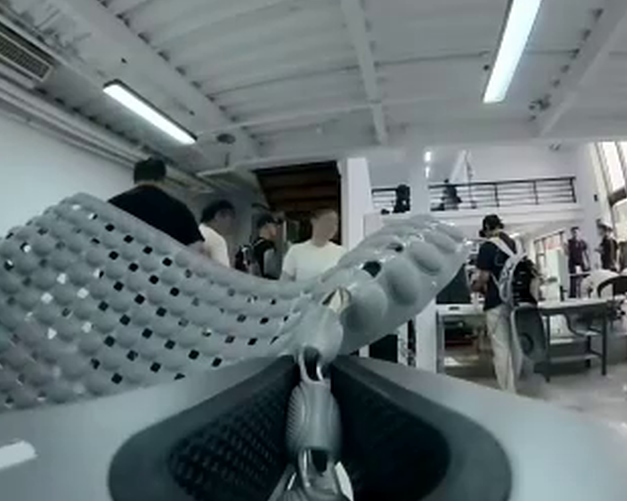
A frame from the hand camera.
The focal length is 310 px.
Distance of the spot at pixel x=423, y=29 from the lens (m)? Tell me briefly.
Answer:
It's roughly 1.80m from the lens.
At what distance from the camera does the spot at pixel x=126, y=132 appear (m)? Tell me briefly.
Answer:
Its depth is about 3.31m.
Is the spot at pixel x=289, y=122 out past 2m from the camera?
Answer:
yes
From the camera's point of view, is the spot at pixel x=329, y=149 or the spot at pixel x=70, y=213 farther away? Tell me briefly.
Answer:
The spot at pixel x=329, y=149 is the farther one.
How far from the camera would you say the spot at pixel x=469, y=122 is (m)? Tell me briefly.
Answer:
About 3.05m.
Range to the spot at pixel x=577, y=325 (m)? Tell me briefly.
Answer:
Approximately 2.62m.
